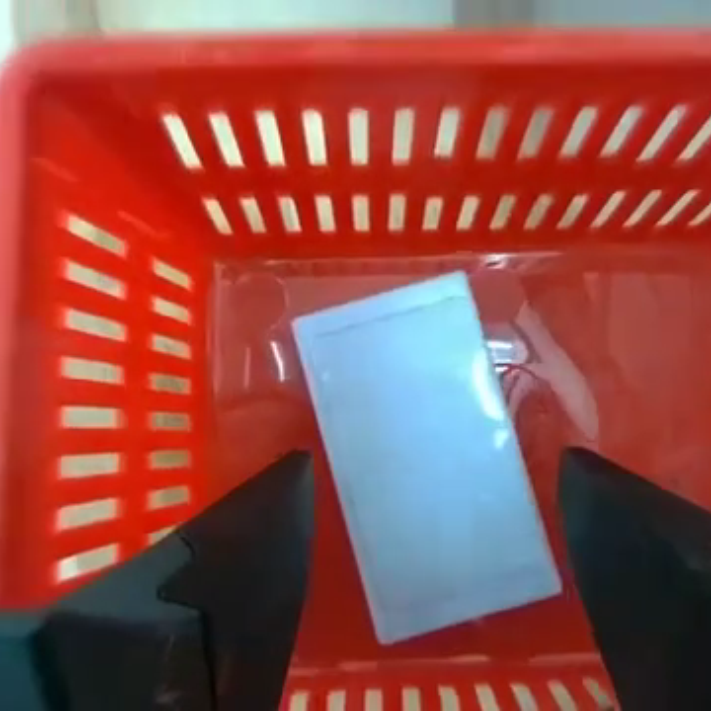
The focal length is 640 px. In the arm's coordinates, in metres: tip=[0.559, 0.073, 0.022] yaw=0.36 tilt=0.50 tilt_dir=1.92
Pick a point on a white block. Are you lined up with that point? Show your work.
White block: pixel (427, 465)
Going straight down, the gripper lands at: (442, 473)
Error right in the picture ≈ -0.003 m
Error up in the picture ≈ 0.001 m
Picture right, in the arm's axes = (cos(yaw), sin(yaw)) = (cos(0.36), sin(0.36)) = (0.936, 0.352)
Picture up, in the arm's axes = (-sin(yaw), cos(yaw)) = (-0.352, 0.936)
Move = error right × picture right + error up × picture up = -0.003 × (0.936, 0.352) + 0.001 × (-0.352, 0.936) = (-0.003, 0.000) m
New position = tip + move = (0.559, 0.073) + (-0.003, 0.000) = (0.556, 0.073) m
Distance to move = √((-0.003)² + 0.000²) = 0.003 m
Lined up (within 0.02 m)? 0.003 < 0.02, so yes
